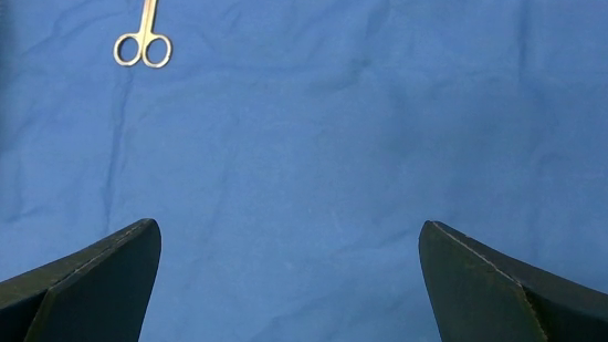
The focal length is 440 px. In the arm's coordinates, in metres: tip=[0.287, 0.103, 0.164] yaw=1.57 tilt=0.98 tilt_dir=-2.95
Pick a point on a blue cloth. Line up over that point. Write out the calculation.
Blue cloth: at (386, 69)
Going straight down, the gripper lands at: (346, 214)
Gap right in the picture ≈ 0.029 m
Gap up in the picture ≈ 0.103 m
Picture right, in the arm's axes = (cos(yaw), sin(yaw)) = (cos(1.57), sin(1.57)) = (0.001, 1.000)
Picture up, in the arm's axes = (-sin(yaw), cos(yaw)) = (-1.000, 0.001)
Move = gap right × picture right + gap up × picture up = 0.029 × (0.001, 1.000) + 0.103 × (-1.000, 0.001) = (-0.103, 0.029) m
Target = tip + move = (0.287, 0.103) + (-0.103, 0.029) = (0.184, 0.132) m
Length of the move = √((-0.103)² + 0.029²) = 0.107 m
Lined up before the move (within 0.02 m)? 0.107 ≥ 0.02, so no
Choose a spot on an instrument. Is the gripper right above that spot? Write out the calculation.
Instrument: at (143, 37)
Going straight down, the gripper lands at: (346, 214)
Gap right in the picture ≈ -0.167 m
Gap up in the picture ≈ 0.145 m
Picture right, in the arm's axes = (cos(yaw), sin(yaw)) = (cos(1.57), sin(1.57)) = (0.001, 1.000)
Picture up, in the arm's axes = (-sin(yaw), cos(yaw)) = (-1.000, 0.001)
Move = gap right × picture right + gap up × picture up = -0.167 × (0.001, 1.000) + 0.145 × (-1.000, 0.001) = (-0.145, -0.167) m
Target = tip + move = (0.287, 0.103) + (-0.145, -0.167) = (0.142, -0.064) m
Length of the move = √((-0.145)² + (-0.167)²) = 0.221 m
Lined up (within 0.02 m)? 0.221 ≥ 0.02, so no
